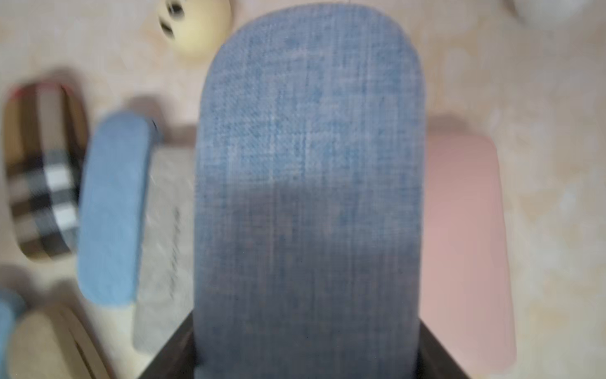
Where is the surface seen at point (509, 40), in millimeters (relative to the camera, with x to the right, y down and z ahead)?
(186, -126, 250)

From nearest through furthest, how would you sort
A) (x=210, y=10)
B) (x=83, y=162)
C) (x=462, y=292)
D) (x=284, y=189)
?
(x=284, y=189), (x=462, y=292), (x=210, y=10), (x=83, y=162)

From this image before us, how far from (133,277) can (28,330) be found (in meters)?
0.123

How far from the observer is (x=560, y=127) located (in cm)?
24.2

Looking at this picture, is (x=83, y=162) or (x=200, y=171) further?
(x=83, y=162)

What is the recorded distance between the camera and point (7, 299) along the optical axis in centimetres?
28.0

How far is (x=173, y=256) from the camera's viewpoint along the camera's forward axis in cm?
24.0

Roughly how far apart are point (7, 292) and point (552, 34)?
58.0 cm

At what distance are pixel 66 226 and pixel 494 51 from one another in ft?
1.381

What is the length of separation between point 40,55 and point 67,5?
64 mm

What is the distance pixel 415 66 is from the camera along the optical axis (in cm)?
6.9

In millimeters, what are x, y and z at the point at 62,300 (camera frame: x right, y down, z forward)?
(-250, 107, 286)

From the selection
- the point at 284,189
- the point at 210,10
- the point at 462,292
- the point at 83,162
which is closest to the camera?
the point at 284,189

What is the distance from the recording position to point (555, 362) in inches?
9.23

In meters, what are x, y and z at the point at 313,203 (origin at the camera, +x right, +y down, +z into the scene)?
(0.002, 0.003, 0.067)

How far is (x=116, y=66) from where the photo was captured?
29.7 centimetres

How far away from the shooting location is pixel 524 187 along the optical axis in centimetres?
24.3

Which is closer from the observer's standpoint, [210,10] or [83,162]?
[210,10]

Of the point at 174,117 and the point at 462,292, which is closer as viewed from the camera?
the point at 462,292

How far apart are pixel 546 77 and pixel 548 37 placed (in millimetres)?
34

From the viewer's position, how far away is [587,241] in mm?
236

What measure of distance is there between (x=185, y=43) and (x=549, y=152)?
13.04 inches

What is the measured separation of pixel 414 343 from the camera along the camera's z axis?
0.239 feet
